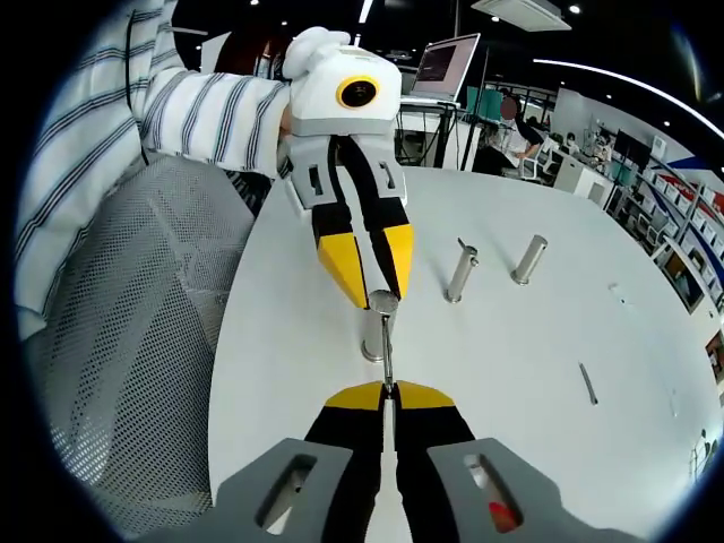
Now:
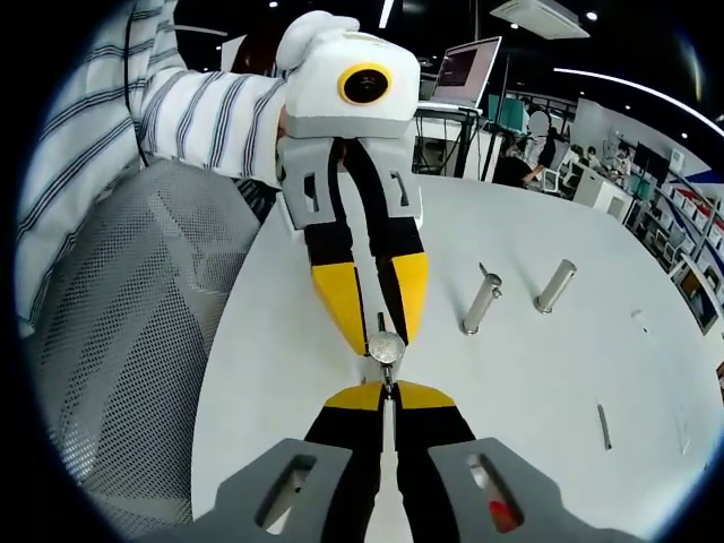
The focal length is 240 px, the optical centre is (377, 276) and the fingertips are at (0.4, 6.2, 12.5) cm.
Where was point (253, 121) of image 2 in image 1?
[257, 120]
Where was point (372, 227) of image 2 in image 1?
[365, 208]
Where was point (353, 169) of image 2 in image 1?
[346, 160]
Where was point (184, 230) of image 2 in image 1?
[183, 227]
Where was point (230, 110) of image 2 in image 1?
[233, 110]
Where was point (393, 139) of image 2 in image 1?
[379, 135]
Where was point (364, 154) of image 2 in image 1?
[356, 148]
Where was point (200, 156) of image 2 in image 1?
[205, 152]
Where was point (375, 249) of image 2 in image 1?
[368, 225]
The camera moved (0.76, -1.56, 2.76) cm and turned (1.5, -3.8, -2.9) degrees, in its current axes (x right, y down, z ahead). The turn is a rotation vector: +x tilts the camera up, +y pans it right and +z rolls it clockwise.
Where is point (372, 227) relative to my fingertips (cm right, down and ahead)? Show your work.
Same point in image 1: (365, 208)
Lens distortion: small
Corrected for the turn = (365, 208) rotated by (-1.5, 3.8, 2.9) degrees = (384, 215)
Parallax in x = 384 - 372 = 12 px
Pixels from centre = 384 - 377 = 7 px
Depth = (focal length * move right - pixels from centre * move ahead) / parallax = (240 * 0.76 - 7 * 2.76) / 12 = (182.4 - 19.32) / 12 = 163.08 / 12 = 13.6 cm
Right of the camera = (x - centre x) * depth / focal length = (372 - 377) * 13.6 / 240 = -0.3 cm
Down from the camera = (y - centre y) * depth / focal length = (227 - 276) * 13.6 / 240 = -2.8 cm
From the fingertips = (right, down, depth) - fingertips = (-0.3, -2.8, 13.6) - (0.4, 6.2, 12.5) = (-0.7, -9.0, 1.1) cm
Between the fingers? no
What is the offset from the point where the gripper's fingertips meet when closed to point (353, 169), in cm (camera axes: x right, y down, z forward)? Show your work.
Same point in image 1: (346, 160)
Lens distortion: too large to triangulate
Depth by eye: about 15.1 cm
Right of the camera: about -1.7 cm
Down from the camera: about -7.3 cm
From the fingertips = (right, down, depth) - fingertips = (-1.7, -7.3, 15.1) - (0.4, 6.2, 12.5) = (-2.1, -13.5, 2.6) cm
Between the fingers? no
